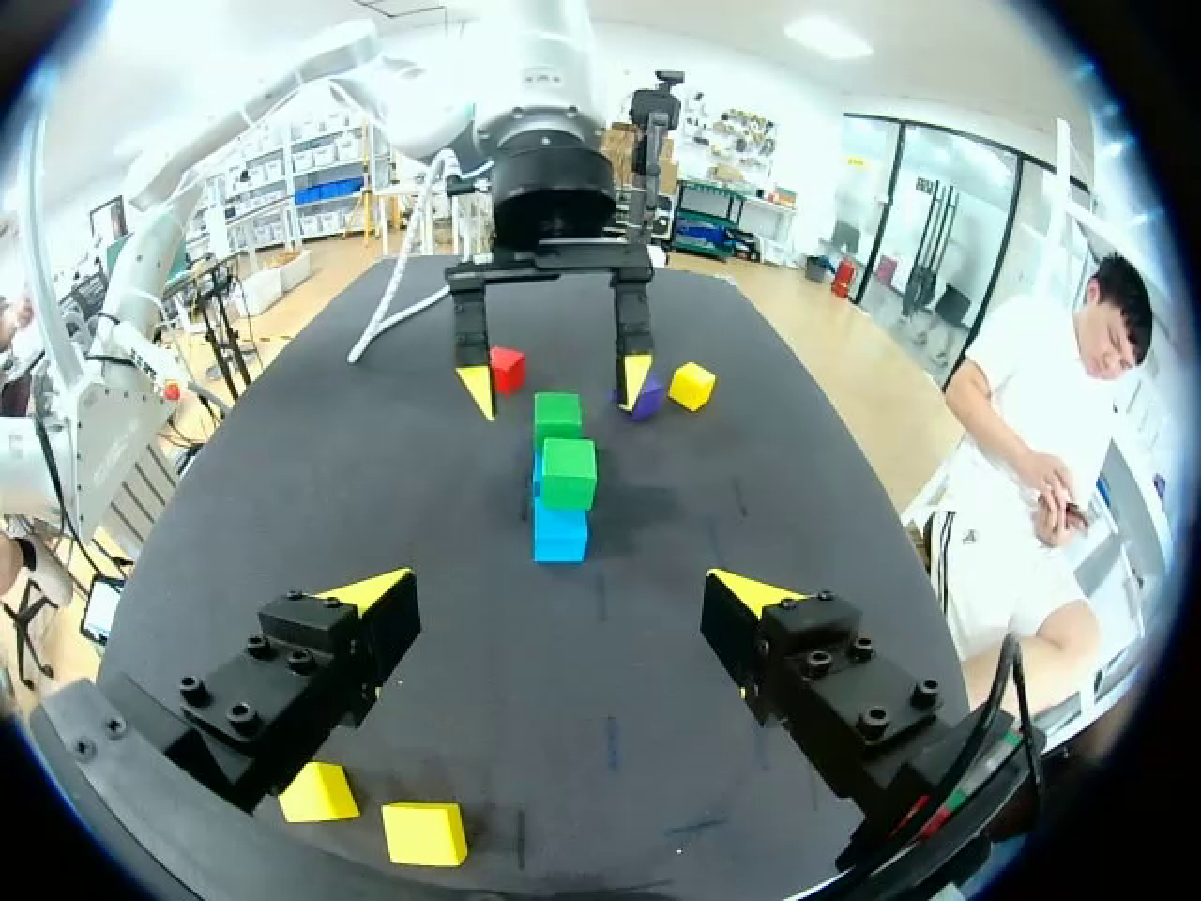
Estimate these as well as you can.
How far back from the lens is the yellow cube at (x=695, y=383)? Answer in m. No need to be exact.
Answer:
0.35 metres from the camera.
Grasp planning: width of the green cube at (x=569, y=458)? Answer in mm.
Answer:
About 28 millimetres.
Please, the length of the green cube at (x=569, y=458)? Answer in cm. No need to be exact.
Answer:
Approximately 4 centimetres.
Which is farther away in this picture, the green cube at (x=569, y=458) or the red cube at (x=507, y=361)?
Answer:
Probably the red cube.
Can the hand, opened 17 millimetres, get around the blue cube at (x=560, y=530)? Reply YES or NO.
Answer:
NO
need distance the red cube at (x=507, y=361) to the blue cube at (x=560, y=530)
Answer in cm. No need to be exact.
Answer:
Close to 18 centimetres.
